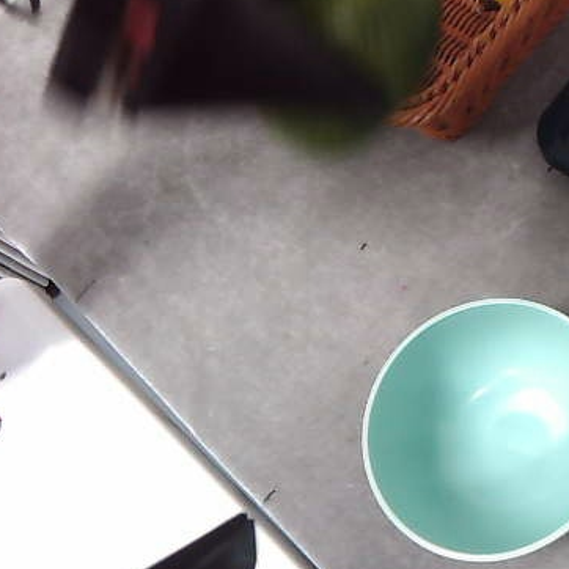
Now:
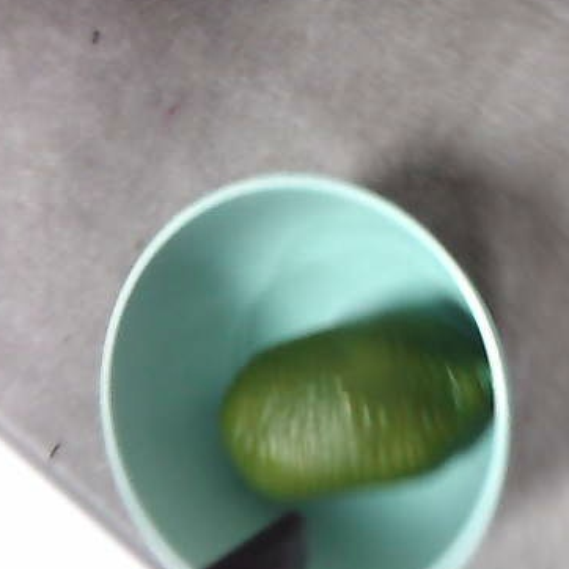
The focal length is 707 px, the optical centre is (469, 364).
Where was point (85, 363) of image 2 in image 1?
[309, 435]
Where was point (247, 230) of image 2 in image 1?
[463, 335]
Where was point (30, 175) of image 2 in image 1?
[301, 318]
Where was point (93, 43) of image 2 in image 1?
[361, 249]
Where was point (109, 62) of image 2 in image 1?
[370, 259]
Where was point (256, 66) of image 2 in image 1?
[463, 267]
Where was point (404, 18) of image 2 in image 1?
[557, 247]
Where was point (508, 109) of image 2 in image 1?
out of view
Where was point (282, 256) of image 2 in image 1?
[474, 359]
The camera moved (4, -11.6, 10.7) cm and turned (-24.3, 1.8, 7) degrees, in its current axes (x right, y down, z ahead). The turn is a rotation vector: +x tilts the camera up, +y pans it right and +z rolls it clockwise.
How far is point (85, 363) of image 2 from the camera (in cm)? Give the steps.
In image 1: (309, 435)
Lens distortion: small
Corrected for the turn = (309, 435) rotated by (24.3, -1.8, -7) degrees = (269, 149)
Disparity in y = 149 - 363 = -214 px
Pixels from centre = 149 - 364 = -215 px
Depth = (focal length · move down - pixels from centre · move ahead) / disparity = (707 · (-11.6) - (-215) · 10.7) / (-214) = (-8201.2 - (-2300.5)) / (-214) = -5900.7 / (-214) = 27.6 cm
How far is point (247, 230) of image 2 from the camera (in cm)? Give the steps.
In image 1: (463, 335)
Lens distortion: small
Corrected for the turn = (463, 335) rotated by (24.3, -1.8, -7) degrees = (415, 12)
Disparity in y = 12 - 230 = -218 px
Pixels from centre = 12 - 364 = -352 px
Depth = (focal length · move down - pixels from centre · move ahead) / disparity = (707 · (-11.6) - (-352) · 10.7) / (-218) = (-8201.2 - (-3766.4)) / (-218) = -4434.8 / (-218) = 20.3 cm
